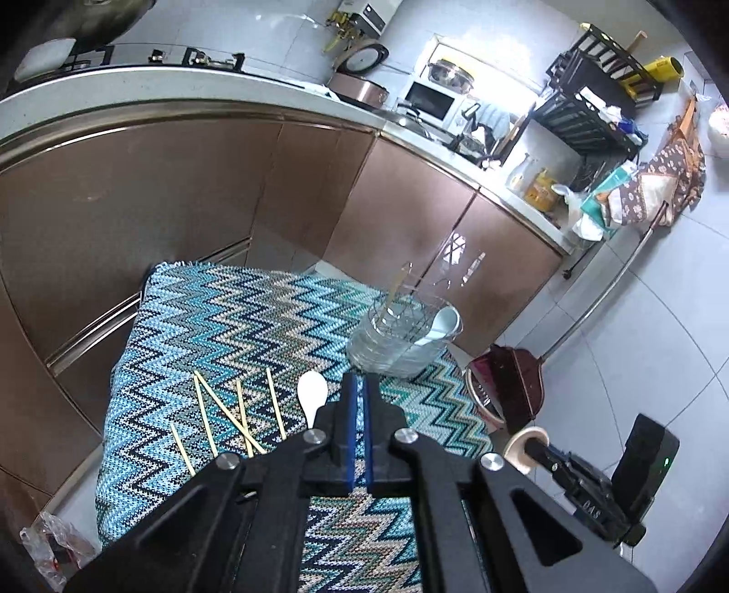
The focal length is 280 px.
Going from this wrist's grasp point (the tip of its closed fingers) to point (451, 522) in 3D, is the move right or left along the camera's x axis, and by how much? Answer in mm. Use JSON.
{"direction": "right", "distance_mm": 22}

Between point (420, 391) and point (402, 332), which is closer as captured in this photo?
point (402, 332)

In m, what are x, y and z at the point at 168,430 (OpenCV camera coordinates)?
(-0.229, 0.147, 0.252)

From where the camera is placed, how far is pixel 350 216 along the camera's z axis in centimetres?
117.8

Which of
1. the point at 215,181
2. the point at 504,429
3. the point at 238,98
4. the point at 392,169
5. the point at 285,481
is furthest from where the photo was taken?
the point at 392,169

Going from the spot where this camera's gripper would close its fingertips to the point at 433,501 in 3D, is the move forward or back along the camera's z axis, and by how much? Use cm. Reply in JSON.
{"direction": "back", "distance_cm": 7.4}

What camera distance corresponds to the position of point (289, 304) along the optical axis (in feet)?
1.589

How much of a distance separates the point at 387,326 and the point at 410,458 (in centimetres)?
31.8

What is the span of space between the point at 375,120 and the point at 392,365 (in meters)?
0.852

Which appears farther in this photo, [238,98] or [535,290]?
[535,290]

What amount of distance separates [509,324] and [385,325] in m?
0.982

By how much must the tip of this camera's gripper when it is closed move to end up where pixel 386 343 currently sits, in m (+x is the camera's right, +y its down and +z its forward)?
(0.037, 0.018, 0.272)

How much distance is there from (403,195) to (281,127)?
660 mm

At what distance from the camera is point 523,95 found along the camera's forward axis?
1065 mm

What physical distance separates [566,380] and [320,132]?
109.0 centimetres

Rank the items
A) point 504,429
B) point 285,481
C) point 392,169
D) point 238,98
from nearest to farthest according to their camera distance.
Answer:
point 285,481
point 238,98
point 504,429
point 392,169

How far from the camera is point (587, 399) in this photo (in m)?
0.605

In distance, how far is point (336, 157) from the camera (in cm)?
81.0

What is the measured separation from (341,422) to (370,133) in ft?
3.496

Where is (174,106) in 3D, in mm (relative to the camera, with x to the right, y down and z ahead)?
(-255, -274, 243)

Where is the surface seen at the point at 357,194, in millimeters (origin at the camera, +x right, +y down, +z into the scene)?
(-14, -477, 1116)

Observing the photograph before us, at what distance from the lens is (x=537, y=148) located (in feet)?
3.716

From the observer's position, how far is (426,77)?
1156 mm

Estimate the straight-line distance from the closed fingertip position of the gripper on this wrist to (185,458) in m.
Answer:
0.265

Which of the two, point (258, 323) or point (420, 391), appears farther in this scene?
point (420, 391)

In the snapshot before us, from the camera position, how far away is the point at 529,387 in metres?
0.755

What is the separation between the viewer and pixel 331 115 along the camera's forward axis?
601 mm
